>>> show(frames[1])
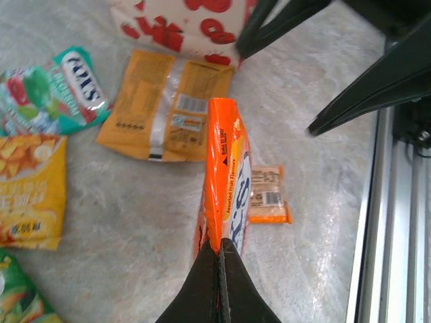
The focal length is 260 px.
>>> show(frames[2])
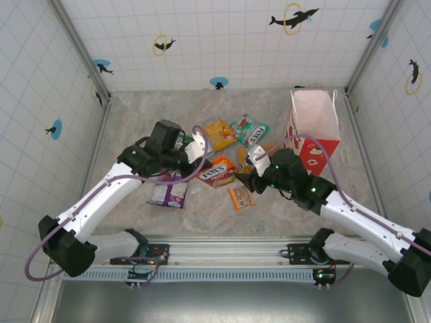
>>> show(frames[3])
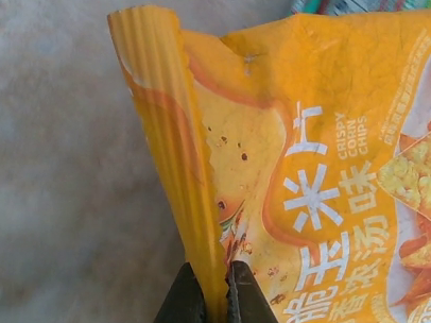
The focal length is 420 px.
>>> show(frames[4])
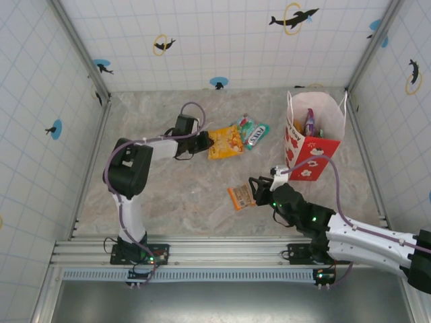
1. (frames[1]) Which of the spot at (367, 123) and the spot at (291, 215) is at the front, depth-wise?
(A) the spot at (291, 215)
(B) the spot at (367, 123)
A
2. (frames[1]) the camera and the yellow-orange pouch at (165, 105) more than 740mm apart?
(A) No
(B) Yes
A
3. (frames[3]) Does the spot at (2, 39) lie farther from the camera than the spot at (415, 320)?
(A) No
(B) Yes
A
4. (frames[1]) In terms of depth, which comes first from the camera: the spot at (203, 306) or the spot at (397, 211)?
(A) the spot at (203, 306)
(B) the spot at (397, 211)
A
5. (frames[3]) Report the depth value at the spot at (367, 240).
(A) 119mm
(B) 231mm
A
